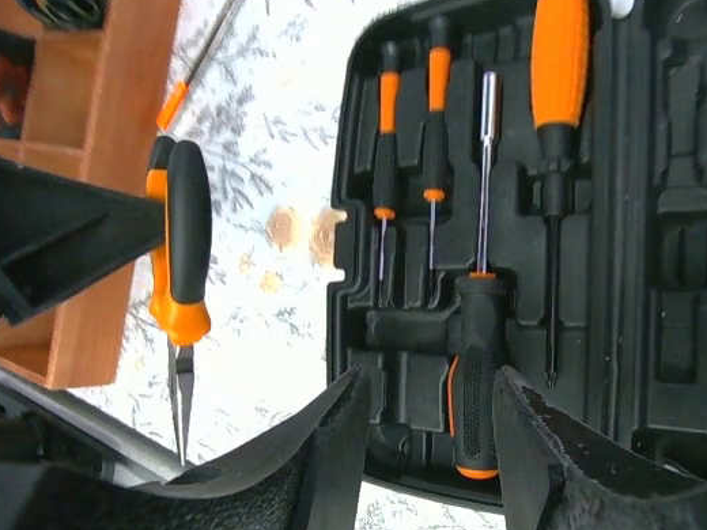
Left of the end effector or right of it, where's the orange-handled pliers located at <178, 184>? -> left
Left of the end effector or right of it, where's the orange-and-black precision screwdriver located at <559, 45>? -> right
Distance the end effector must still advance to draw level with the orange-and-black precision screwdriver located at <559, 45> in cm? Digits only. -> 16.5
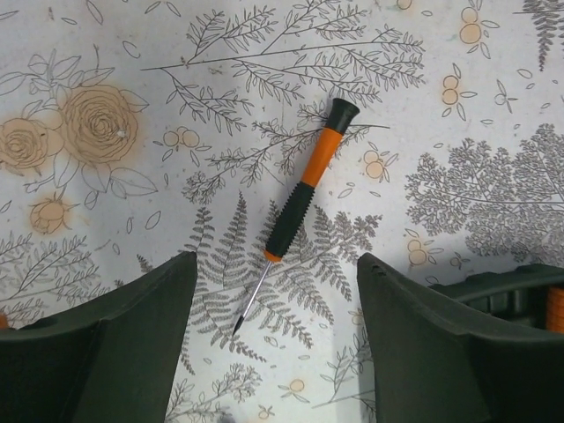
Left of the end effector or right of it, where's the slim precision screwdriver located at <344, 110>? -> right
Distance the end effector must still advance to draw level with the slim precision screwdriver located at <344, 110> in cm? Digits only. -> 7.4
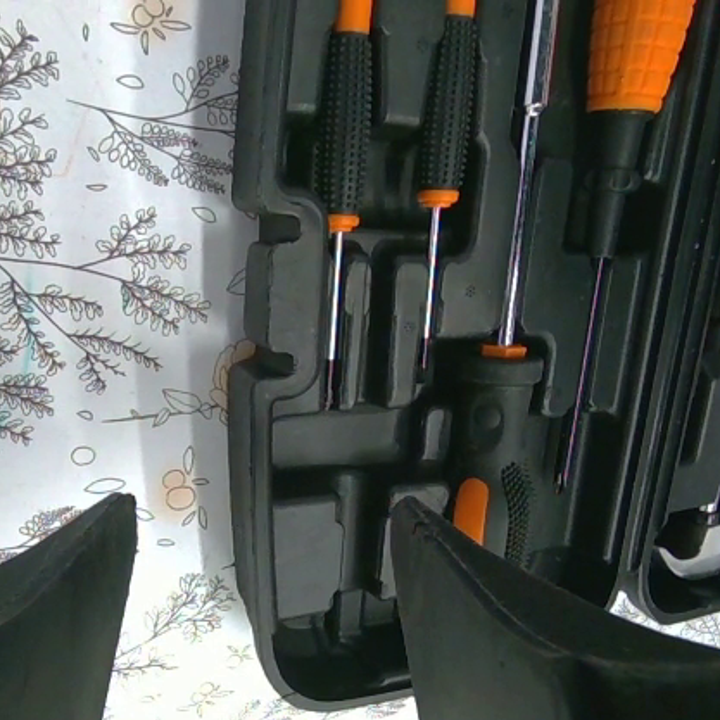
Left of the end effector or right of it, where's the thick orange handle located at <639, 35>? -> right
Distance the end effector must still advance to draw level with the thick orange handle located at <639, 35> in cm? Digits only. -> 12.0
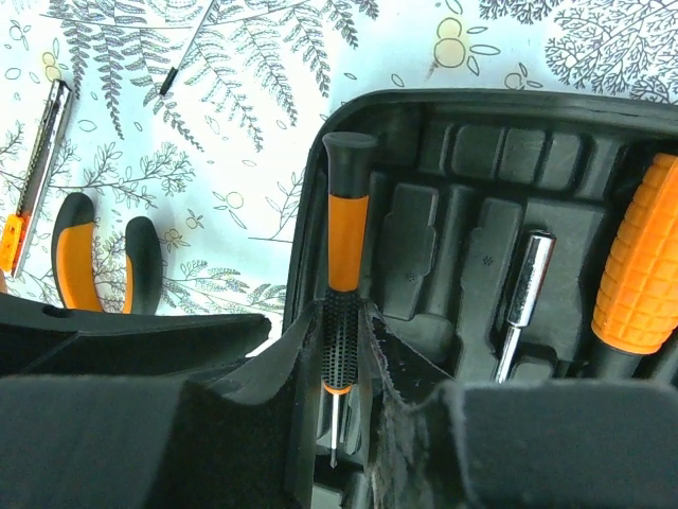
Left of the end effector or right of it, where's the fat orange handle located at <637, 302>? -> right
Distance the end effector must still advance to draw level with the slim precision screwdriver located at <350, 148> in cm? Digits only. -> 1.3
